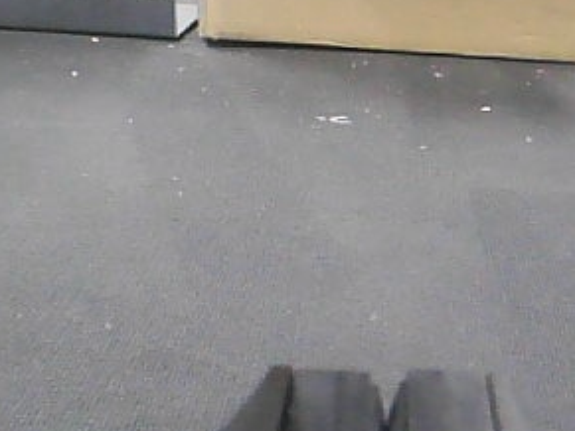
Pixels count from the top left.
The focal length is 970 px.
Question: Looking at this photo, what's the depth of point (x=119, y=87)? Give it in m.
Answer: Around 0.780 m

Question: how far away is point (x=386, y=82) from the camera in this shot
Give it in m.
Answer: Around 0.836 m

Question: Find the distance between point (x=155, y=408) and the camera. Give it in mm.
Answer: Around 363 mm

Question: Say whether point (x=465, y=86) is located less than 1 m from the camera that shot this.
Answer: Yes

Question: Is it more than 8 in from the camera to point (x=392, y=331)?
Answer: Yes

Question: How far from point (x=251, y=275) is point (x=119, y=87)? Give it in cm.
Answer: Around 35.2 cm

